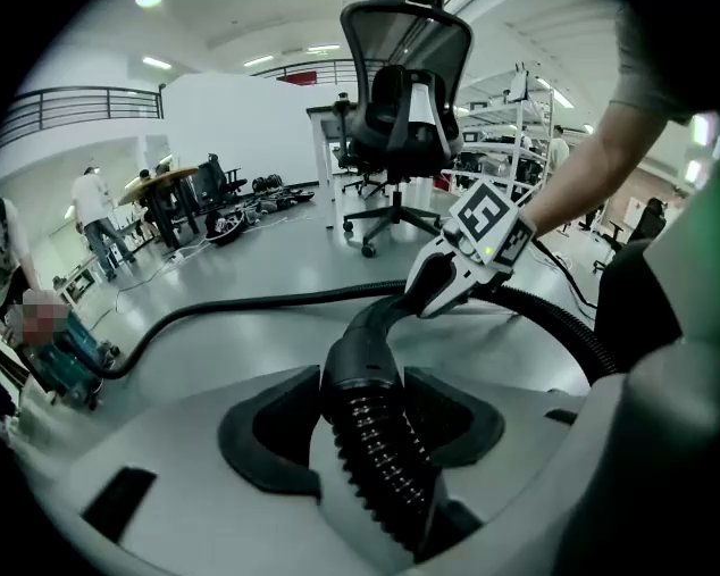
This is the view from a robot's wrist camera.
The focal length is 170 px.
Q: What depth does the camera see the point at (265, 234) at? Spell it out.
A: One thousand two hundred sixteen millimetres.
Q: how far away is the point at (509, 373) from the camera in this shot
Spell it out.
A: Three hundred forty-six millimetres.
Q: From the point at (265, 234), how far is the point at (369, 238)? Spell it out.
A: Nine hundred twelve millimetres.
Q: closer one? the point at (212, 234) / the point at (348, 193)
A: The point at (212, 234).
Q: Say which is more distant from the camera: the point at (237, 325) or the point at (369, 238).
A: The point at (369, 238).
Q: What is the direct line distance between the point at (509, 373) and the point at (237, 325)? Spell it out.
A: Eight hundred sixty millimetres.
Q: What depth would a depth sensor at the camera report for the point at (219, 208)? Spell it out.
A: Two thousand eight hundred sixty-five millimetres.
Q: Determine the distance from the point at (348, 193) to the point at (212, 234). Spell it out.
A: One thousand eight hundred seventy-seven millimetres.
